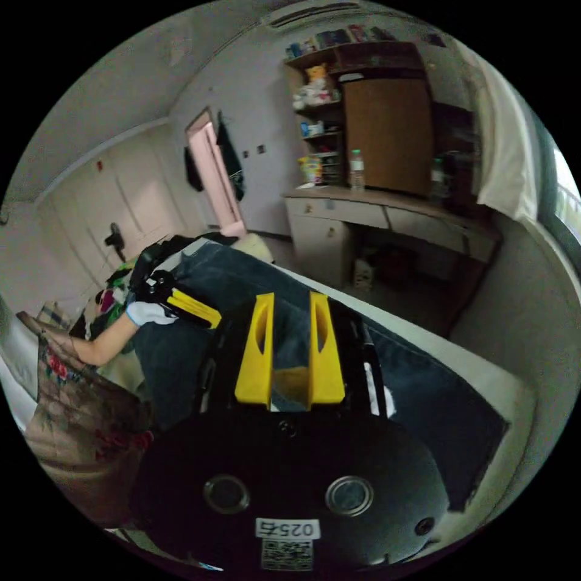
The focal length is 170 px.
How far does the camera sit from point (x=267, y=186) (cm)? 183 cm.
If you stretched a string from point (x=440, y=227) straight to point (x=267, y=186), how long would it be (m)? 1.83 m.
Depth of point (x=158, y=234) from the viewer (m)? 2.73 m.
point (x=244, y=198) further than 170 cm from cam Yes.
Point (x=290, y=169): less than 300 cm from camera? Yes.
